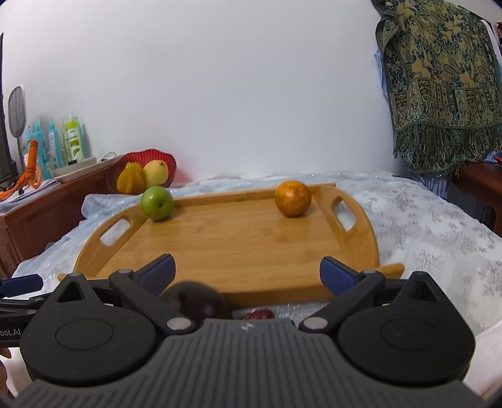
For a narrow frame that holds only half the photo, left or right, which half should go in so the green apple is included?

left

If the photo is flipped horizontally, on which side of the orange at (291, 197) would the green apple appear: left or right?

right

